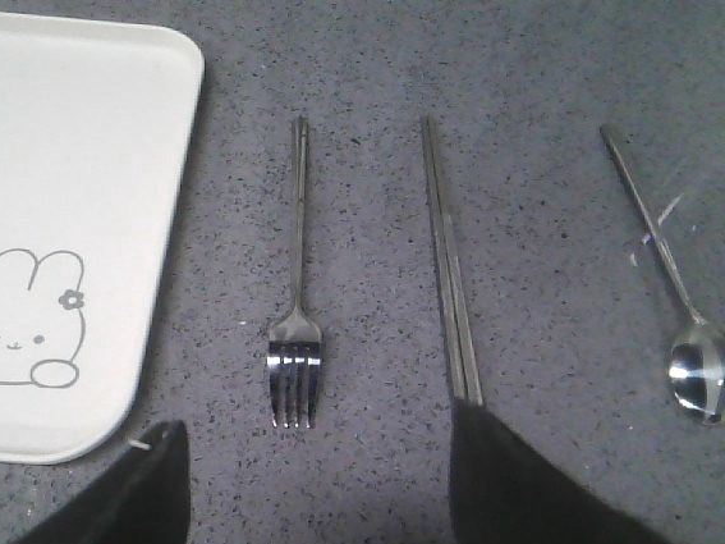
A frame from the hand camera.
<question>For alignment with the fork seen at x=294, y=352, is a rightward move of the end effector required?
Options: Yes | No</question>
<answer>No</answer>
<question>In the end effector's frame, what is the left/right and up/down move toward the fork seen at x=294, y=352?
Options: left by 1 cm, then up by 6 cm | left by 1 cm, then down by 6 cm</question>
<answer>left by 1 cm, then down by 6 cm</answer>
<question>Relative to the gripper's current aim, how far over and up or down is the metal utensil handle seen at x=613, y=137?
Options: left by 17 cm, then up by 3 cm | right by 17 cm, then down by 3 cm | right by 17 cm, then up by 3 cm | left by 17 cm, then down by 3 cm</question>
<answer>right by 17 cm, then up by 3 cm</answer>
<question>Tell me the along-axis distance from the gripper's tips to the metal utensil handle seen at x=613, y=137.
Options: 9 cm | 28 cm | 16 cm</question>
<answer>28 cm</answer>
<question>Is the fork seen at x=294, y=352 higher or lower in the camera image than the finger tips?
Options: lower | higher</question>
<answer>higher</answer>
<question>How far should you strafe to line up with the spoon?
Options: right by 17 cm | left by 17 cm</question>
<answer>right by 17 cm</answer>
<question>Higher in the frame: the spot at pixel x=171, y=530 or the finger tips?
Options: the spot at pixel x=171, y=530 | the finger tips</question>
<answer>the finger tips</answer>
